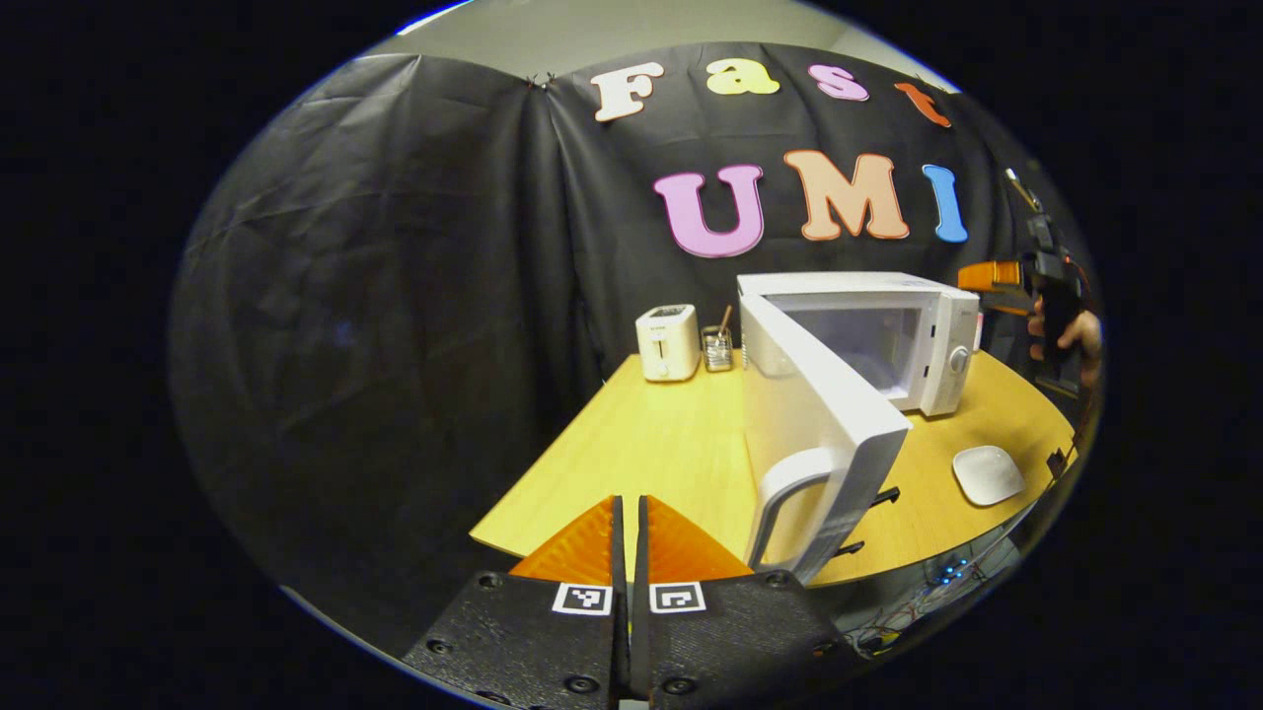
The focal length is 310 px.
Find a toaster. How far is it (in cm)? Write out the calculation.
Pixel: (668, 342)
Opposite edges: (639, 347), (698, 340)
Span in pixels = √((698 - 639)² + (347 - 340)²) = 59 px
Physical span ≈ 13.5 cm
Distance = focal length · physical span / span in pixels = 310 · 13.5 / 59 = 70.9 cm
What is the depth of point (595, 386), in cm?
99.9
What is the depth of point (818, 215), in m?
0.629
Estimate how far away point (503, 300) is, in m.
0.658
